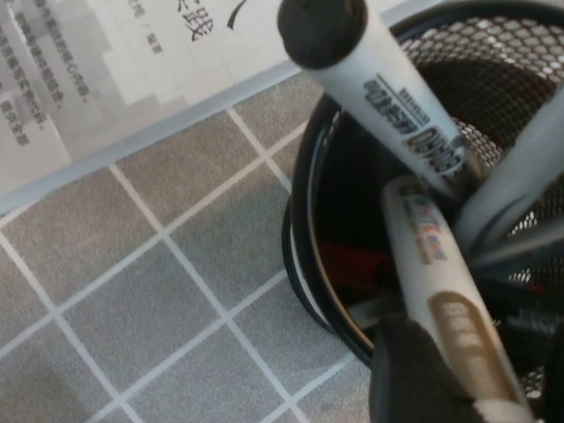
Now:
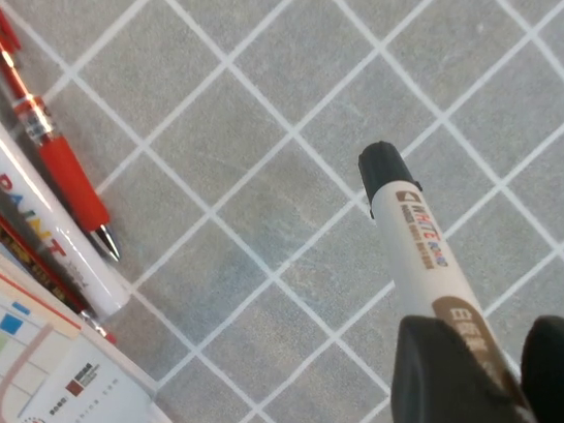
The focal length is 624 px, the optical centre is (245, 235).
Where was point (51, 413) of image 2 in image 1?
out of view
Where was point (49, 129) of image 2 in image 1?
out of view
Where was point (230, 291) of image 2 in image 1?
out of view
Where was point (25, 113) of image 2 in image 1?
out of view
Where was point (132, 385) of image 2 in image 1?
out of view
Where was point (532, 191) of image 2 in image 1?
out of view
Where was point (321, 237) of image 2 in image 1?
out of view
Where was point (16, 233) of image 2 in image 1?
out of view
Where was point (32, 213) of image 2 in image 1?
out of view
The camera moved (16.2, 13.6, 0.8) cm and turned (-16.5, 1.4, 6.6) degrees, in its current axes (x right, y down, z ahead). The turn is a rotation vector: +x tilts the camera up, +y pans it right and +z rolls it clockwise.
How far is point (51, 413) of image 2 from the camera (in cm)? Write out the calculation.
Match in image 1: out of view, so can't triangulate
Depth ≈ 25.2 cm
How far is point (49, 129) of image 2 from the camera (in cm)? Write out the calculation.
Match in image 1: out of view, so can't triangulate
Depth ≈ 24.1 cm
